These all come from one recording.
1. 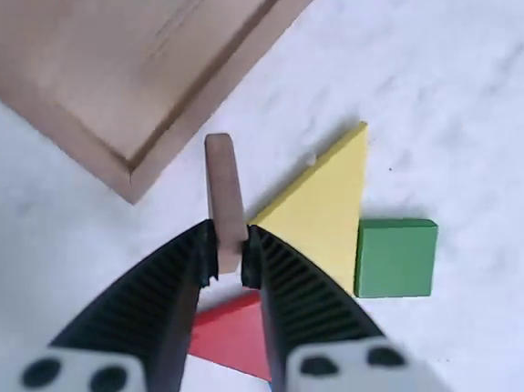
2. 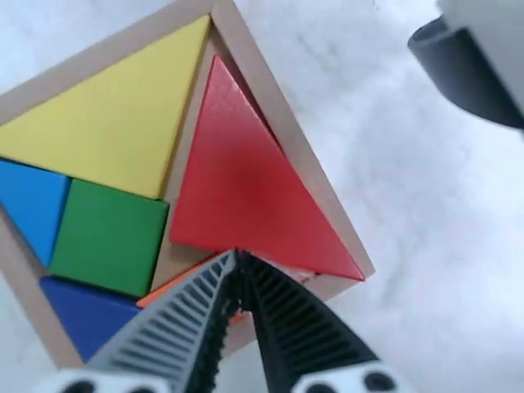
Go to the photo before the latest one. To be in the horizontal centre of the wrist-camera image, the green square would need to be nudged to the left.
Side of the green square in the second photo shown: left.
